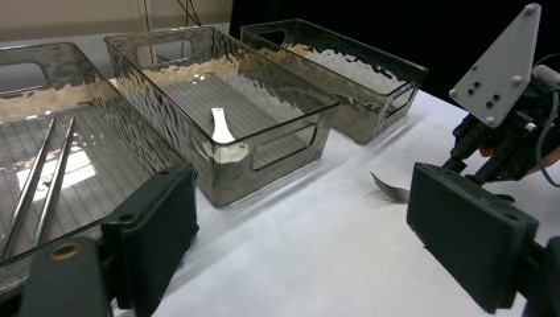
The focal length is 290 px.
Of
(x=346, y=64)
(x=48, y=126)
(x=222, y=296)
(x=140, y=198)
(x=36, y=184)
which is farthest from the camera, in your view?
(x=346, y=64)

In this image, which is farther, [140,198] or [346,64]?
[346,64]

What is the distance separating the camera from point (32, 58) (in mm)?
299

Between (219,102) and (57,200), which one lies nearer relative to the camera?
(57,200)

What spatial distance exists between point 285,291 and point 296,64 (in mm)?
296

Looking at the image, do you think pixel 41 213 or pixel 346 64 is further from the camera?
pixel 346 64

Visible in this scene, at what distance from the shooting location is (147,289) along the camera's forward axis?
6.8cm

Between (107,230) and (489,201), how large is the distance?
0.09m

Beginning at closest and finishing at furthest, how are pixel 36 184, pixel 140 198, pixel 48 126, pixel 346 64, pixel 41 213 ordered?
pixel 140 198
pixel 41 213
pixel 36 184
pixel 48 126
pixel 346 64

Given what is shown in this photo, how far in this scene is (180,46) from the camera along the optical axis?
418 mm

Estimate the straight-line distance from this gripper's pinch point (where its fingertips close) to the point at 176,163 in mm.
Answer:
132

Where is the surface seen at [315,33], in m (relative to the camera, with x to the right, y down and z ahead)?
(0.065, -0.234, 0.535)

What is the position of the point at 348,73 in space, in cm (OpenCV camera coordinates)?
(12.3, -15.5, 51.8)

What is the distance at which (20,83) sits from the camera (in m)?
0.34

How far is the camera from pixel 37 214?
231 mm

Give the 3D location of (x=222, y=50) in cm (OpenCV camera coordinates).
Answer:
(-8.7, -16.4, 43.4)

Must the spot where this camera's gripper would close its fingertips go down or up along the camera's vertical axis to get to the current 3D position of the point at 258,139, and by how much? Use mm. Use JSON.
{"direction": "up", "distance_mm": 24}

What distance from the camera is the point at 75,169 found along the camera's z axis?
0.896 ft

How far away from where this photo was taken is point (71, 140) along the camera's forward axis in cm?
30.4

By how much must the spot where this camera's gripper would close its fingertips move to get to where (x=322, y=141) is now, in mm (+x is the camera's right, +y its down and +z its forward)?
(39, -26, 212)

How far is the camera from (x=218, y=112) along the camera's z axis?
0.36 meters

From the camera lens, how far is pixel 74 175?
268 millimetres

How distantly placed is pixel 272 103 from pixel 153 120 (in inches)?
6.04

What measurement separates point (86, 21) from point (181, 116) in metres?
1.05

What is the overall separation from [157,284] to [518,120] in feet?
1.00

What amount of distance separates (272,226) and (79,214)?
16.3 centimetres

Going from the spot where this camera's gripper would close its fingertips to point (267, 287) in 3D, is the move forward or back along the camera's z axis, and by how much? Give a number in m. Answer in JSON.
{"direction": "forward", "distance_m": 0.104}
